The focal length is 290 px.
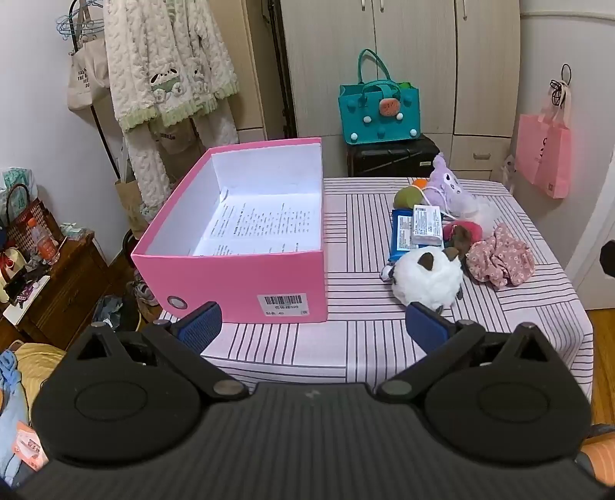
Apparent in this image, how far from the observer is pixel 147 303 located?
3.752ft

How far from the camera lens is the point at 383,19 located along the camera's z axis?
0.814 metres

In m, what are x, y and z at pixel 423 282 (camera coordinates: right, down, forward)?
(0.112, 0.043, 0.266)

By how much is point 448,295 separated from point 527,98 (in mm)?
1202

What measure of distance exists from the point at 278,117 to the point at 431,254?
123.4 centimetres

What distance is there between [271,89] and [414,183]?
102.0 cm

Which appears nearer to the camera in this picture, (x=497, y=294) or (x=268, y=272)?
(x=268, y=272)

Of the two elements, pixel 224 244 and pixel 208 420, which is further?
pixel 224 244

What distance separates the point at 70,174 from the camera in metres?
0.934

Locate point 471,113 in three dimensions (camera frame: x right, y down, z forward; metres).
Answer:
(0.697, -0.541, 1.013)

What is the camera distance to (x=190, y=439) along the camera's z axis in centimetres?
3.8

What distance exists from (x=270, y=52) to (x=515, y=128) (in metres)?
1.190

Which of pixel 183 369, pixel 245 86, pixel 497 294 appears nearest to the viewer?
pixel 183 369

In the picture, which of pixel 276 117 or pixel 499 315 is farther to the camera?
pixel 276 117

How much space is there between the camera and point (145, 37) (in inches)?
23.96

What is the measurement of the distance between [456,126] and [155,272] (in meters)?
1.238

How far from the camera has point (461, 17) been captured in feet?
2.465

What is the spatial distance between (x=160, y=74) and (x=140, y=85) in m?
0.097

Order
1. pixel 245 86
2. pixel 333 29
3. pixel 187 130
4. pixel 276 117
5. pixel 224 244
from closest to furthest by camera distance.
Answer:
pixel 224 244, pixel 333 29, pixel 245 86, pixel 187 130, pixel 276 117

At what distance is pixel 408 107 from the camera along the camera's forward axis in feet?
2.902

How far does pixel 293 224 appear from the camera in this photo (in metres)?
0.443

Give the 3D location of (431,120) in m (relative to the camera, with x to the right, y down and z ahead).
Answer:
(0.510, -0.496, 1.062)

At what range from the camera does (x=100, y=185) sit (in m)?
1.124
